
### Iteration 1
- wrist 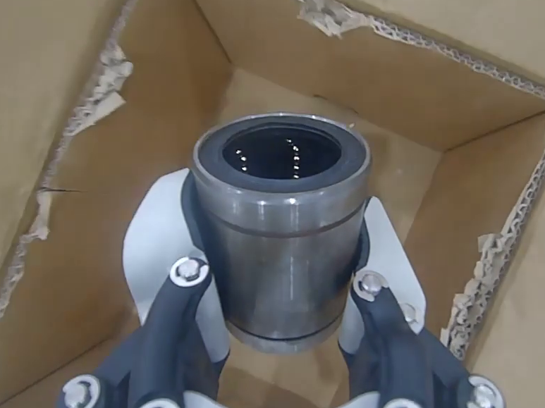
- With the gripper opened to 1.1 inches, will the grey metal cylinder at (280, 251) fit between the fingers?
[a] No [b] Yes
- a

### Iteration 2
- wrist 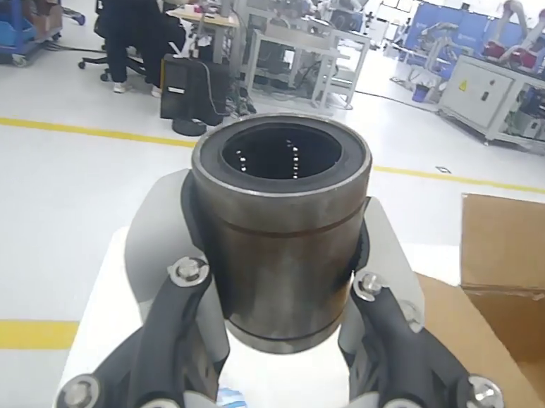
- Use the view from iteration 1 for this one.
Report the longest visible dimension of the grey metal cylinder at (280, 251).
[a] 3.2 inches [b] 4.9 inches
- a
